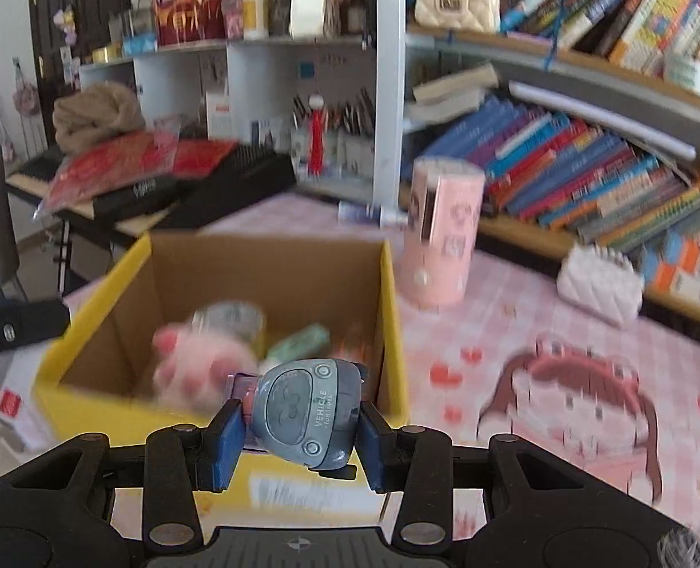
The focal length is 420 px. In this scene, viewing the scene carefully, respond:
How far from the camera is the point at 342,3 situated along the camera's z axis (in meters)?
0.64

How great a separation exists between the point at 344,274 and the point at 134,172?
60.5 centimetres

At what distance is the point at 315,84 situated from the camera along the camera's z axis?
3.249ft

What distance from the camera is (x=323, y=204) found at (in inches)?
30.31

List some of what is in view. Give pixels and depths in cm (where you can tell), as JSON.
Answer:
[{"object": "grey-blue toy vehicle", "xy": [306, 415], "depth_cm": 12.1}, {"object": "pink plush toy", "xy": [198, 370], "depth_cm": 28.1}, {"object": "tape roll", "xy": [229, 321]}, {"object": "white quilted pouch", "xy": [598, 284], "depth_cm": 48.7}, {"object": "pink cylinder", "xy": [444, 232], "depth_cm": 45.4}]

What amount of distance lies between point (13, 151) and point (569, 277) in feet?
8.78

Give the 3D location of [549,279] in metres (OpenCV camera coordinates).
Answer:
(0.299, -0.010, 0.589)

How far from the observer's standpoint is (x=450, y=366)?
421 mm

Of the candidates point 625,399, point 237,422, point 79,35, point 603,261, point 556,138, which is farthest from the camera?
point 79,35

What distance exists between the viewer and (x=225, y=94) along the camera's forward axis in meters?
0.91

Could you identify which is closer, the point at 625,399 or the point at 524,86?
the point at 625,399

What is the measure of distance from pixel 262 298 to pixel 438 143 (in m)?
0.45

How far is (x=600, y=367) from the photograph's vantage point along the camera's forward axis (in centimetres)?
42.7

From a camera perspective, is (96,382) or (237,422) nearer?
(237,422)

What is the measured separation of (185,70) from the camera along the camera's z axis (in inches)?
43.58

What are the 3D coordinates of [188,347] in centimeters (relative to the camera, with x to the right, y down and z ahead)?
(-11.8, 4.6, 29.6)

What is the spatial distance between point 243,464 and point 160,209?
0.57 metres

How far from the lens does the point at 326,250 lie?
39.1cm
